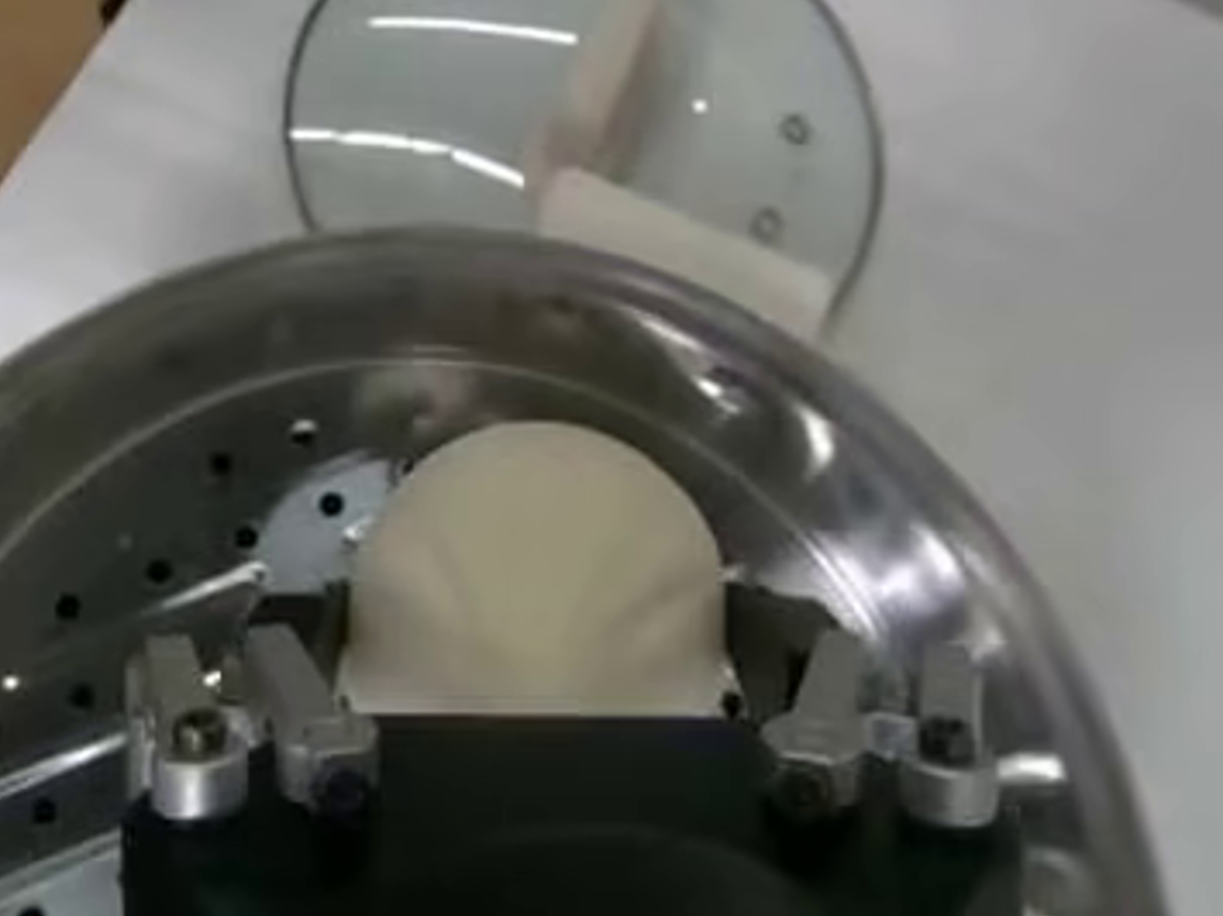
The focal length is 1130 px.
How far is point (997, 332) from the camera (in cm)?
51.7
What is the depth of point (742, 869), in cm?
12.9
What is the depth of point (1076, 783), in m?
0.234
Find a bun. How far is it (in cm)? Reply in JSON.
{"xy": [539, 559], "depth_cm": 22.9}
